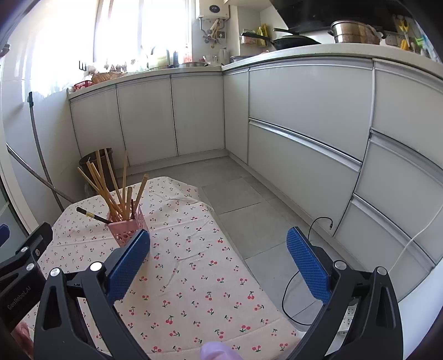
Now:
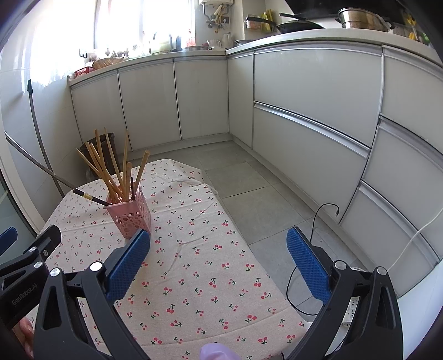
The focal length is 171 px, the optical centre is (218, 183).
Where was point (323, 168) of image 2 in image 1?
[316, 183]
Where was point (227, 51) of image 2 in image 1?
[223, 67]
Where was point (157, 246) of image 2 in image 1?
[156, 262]
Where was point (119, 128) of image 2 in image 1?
[117, 143]
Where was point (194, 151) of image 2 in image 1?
[190, 167]
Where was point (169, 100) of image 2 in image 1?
[166, 116]
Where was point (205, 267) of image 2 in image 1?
[201, 282]
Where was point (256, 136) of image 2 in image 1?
[251, 152]
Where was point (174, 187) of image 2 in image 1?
[171, 205]
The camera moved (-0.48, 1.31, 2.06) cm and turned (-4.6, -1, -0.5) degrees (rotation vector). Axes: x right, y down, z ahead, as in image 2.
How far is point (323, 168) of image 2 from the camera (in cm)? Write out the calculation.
In image 1: (316, 183)
Lens distortion: too large to triangulate
Estimated depth ≈ 57.1 cm
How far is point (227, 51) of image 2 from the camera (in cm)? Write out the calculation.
In image 1: (223, 67)
Lens distortion: too large to triangulate
Estimated depth ≈ 97.0 cm
